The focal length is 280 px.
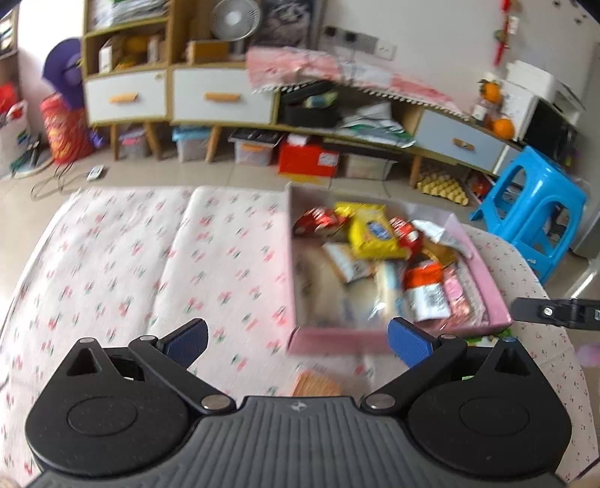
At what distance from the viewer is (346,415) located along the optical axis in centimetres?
5.6

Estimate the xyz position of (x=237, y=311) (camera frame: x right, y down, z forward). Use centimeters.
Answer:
(-5.5, 5.2, 25.3)

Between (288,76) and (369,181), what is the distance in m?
0.554

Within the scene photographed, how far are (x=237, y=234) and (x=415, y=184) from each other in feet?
3.535

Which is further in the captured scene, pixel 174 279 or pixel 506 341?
pixel 174 279

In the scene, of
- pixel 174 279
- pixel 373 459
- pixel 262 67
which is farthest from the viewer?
pixel 262 67

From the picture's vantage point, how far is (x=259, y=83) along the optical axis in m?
0.799

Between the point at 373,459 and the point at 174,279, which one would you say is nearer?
the point at 373,459

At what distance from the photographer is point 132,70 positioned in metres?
0.705

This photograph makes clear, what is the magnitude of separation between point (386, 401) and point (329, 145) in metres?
1.040

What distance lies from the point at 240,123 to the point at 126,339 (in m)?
0.897

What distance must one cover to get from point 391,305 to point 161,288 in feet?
0.738

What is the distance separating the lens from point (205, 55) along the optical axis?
2.395 ft

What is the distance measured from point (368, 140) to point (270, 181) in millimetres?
394

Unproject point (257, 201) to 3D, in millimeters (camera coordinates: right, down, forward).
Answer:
(-54, -73, 372)

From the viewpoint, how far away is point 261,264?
297 millimetres

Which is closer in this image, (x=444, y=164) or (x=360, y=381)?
(x=360, y=381)

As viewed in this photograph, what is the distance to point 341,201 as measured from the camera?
1.151 ft

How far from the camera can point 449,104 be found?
2.845 ft

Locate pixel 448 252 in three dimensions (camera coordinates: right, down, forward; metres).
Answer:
(0.187, -0.004, 0.311)

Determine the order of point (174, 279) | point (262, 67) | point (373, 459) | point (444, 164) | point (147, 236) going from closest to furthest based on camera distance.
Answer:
1. point (373, 459)
2. point (174, 279)
3. point (147, 236)
4. point (262, 67)
5. point (444, 164)

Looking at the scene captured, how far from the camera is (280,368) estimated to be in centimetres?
22.1

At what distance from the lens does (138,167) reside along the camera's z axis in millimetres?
974
